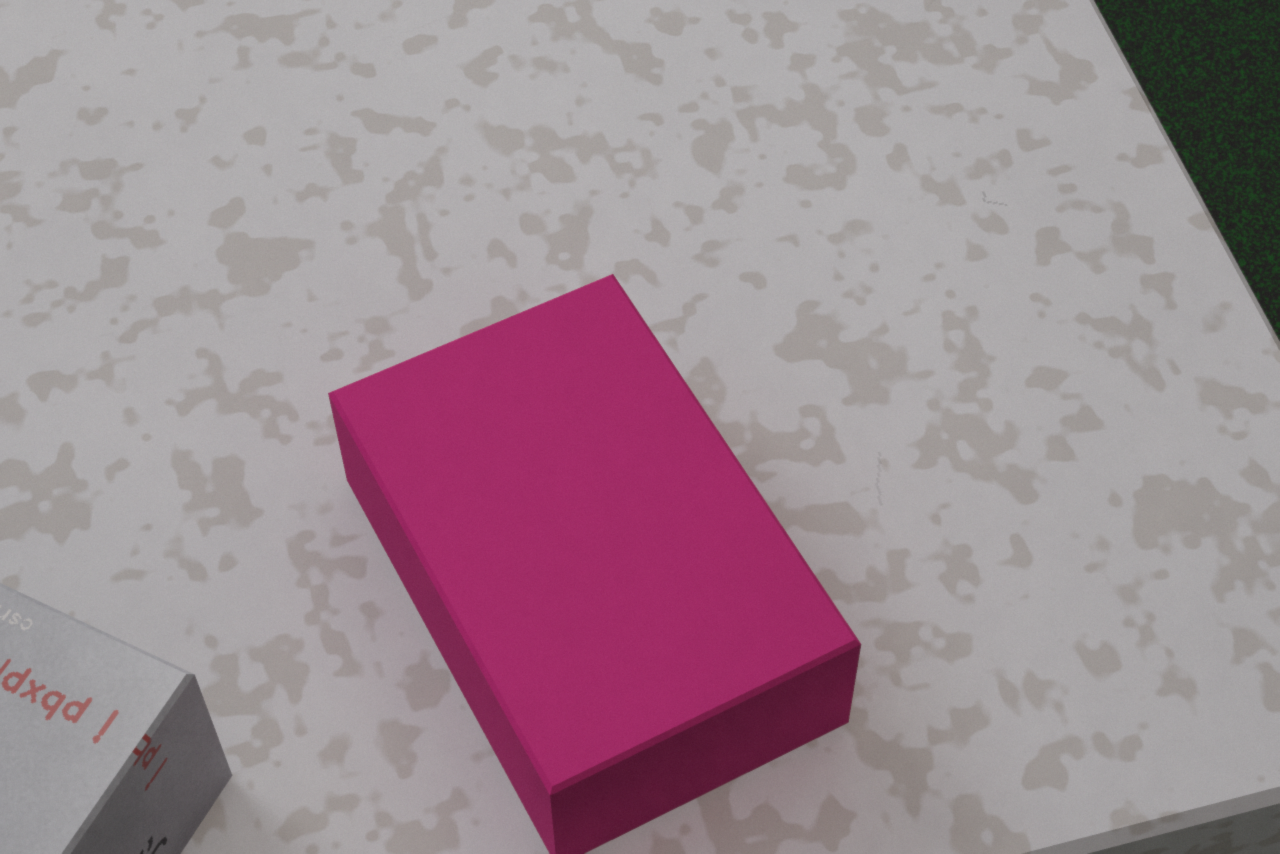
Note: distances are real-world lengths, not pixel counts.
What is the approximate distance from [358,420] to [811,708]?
87 mm

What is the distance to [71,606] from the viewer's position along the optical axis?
0.36m

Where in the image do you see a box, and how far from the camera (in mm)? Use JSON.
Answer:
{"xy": [593, 565], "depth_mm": 336}

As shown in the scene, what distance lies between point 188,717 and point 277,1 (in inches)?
7.13

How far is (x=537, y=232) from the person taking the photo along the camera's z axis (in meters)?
0.41

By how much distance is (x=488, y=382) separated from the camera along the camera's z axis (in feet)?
1.17

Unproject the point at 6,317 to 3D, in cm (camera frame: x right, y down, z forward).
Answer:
(-11.7, -2.0, 40.0)

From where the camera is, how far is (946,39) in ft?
1.44

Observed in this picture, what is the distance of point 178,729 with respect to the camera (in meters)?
0.32

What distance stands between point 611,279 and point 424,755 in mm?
86

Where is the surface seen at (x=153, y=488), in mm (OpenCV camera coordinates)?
(-85, 11, 378)

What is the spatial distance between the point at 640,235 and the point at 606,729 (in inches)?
4.77

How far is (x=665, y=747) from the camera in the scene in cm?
32.2

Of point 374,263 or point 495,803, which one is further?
point 374,263

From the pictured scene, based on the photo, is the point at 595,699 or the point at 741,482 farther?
the point at 741,482

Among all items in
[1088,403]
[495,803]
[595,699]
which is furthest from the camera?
[1088,403]

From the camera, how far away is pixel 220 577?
36.8 cm

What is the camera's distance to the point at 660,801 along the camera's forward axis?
1.106 feet
